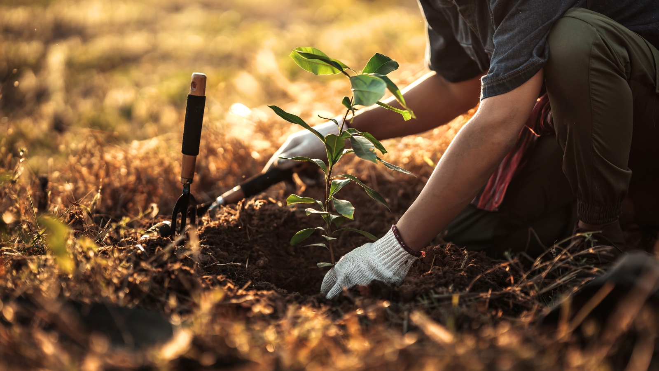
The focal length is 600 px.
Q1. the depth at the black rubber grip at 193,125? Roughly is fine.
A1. Close to 992 mm.

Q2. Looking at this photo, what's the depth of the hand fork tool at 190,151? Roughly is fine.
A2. The depth is 995 mm.

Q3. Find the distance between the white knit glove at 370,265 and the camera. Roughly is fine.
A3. About 896 mm from the camera.

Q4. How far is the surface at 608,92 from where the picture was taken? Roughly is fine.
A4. That's 913 mm.

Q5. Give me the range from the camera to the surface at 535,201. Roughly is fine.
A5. The surface at 535,201 sits about 1177 mm away.

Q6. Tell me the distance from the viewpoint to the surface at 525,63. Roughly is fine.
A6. Around 866 mm.

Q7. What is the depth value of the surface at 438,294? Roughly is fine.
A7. It's 820 mm away.

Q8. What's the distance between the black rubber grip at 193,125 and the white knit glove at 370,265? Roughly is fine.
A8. I get 374 mm.

